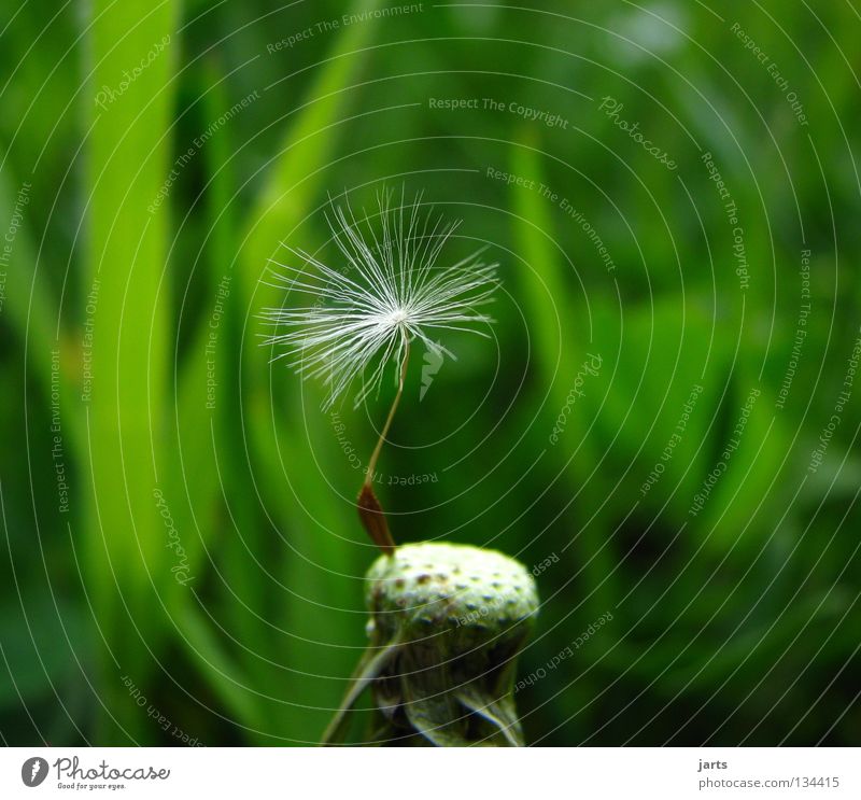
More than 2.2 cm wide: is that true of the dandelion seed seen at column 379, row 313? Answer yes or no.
No.
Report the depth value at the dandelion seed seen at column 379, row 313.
About 7.1 cm.
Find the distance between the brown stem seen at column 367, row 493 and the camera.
About 5.9 cm.
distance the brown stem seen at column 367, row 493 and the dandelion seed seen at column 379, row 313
About 1.5 cm.
